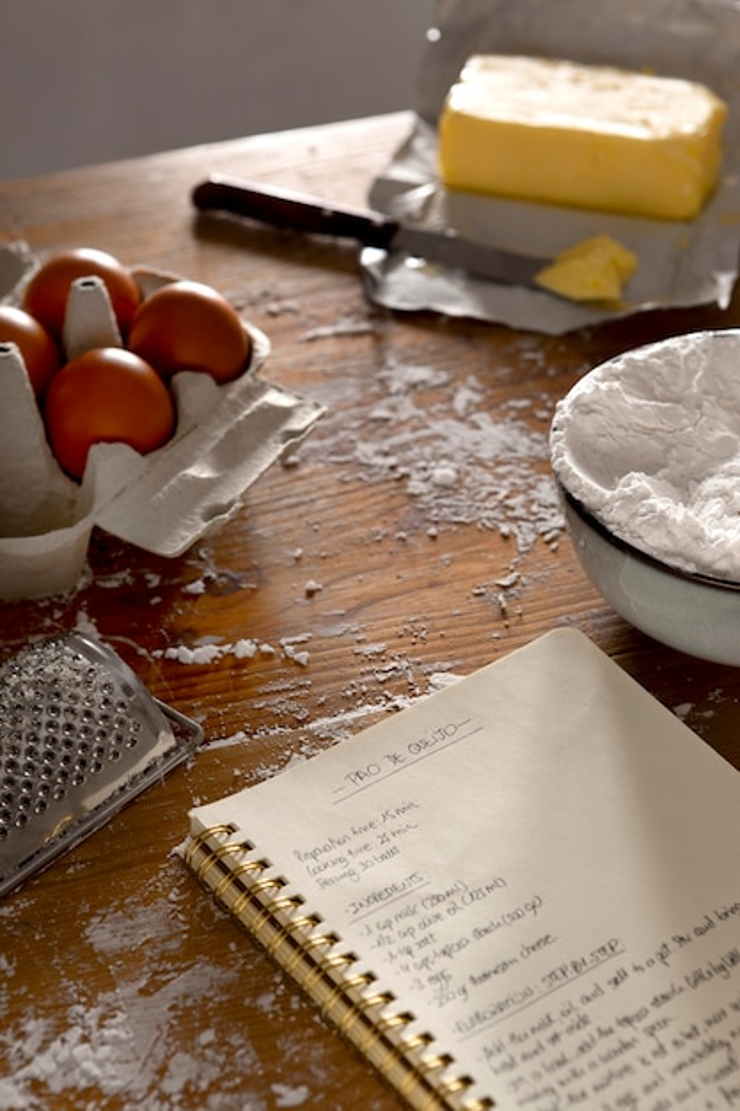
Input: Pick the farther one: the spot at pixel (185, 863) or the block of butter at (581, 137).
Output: The block of butter at (581, 137)
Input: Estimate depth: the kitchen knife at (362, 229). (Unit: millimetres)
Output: About 1078 millimetres
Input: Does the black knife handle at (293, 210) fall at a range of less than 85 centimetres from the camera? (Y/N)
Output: N
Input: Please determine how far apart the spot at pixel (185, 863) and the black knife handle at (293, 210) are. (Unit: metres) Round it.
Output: About 0.42 metres
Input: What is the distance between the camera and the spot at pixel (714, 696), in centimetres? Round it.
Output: About 84 centimetres
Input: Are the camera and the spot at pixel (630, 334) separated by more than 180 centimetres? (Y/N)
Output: N
